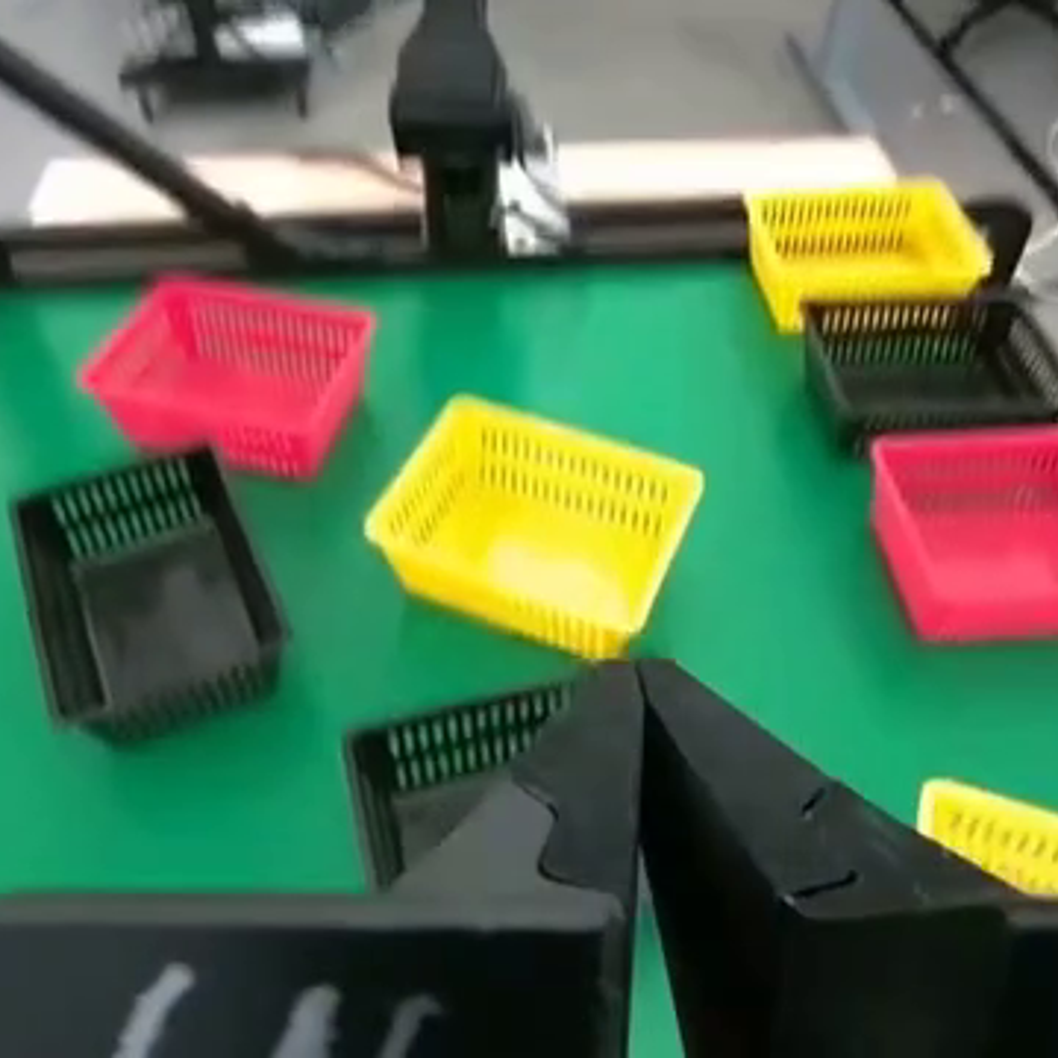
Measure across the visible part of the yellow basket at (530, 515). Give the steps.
Real size ≈ 11.6 cm
Edge pixels: (492, 620), (562, 427)
Size in the image = √((562 − 492)² + (620 − 427)²) = 205 px
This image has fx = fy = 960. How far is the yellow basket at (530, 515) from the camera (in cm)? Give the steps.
Distance from the camera = focal length × real size / size in the image = 960 × 11.6 / 205 = 54.3 cm
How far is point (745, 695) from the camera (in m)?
0.49
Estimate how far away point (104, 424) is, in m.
0.60
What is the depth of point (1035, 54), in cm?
273.2
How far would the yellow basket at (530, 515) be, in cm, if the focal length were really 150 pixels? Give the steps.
Distance from the camera = focal length × real size / size in the image = 150 × 11.6 / 205 = 8.5 cm
